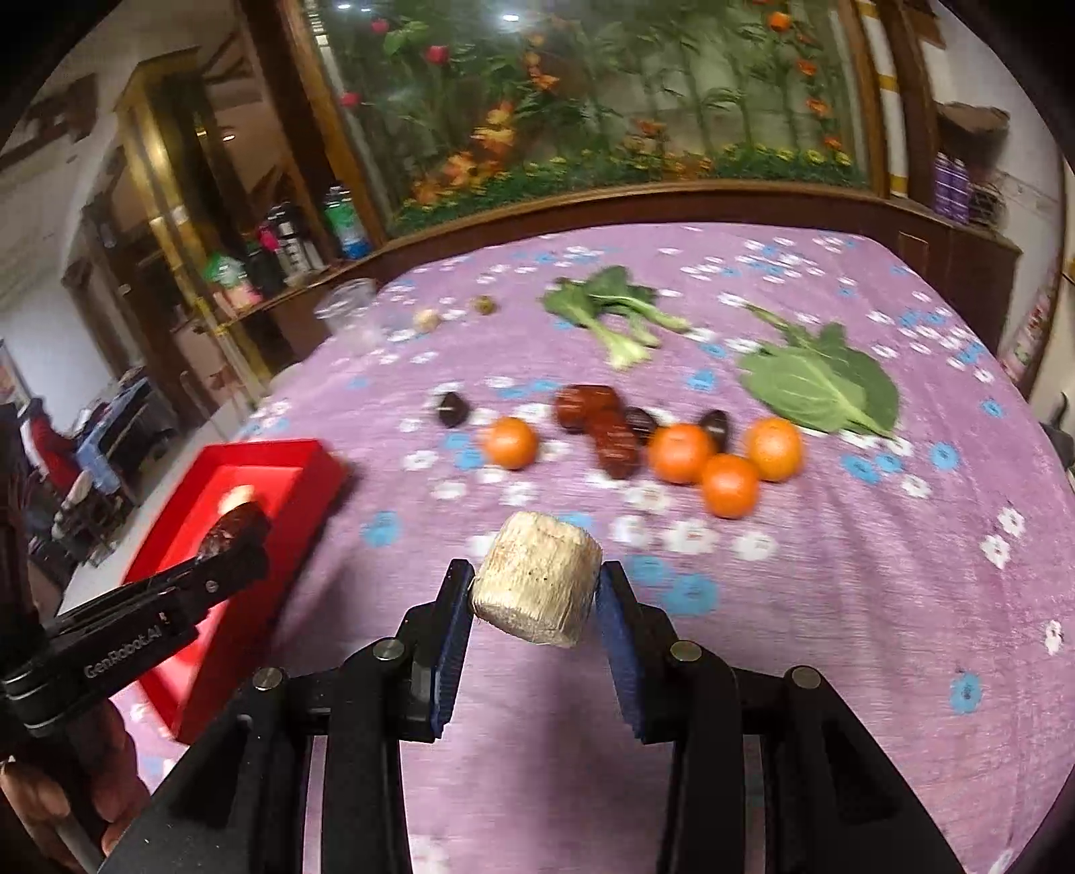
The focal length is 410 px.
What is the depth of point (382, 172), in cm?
119.7
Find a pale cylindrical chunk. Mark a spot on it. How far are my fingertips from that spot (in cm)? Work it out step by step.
Where the fingertips would meet: at (535, 577), depth ≈ 12.9 cm
Pale cylindrical chunk: at (535, 583), depth ≈ 10.2 cm
Ahead = object depth - fingertip depth = 10.2 - 12.9 = -2.7 cm
Right of the fingertips ≈ 0.0 cm
Down from the fingertips ≈ -0.6 cm
Total distance = √(ahead² + right² + down²) = √((-2.7)² + 0.0² + (-0.6)²) = 2.8 cm
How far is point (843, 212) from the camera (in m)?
0.811
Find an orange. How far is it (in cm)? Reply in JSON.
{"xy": [770, 441], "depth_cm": 19.1}
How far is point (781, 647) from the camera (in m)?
0.141
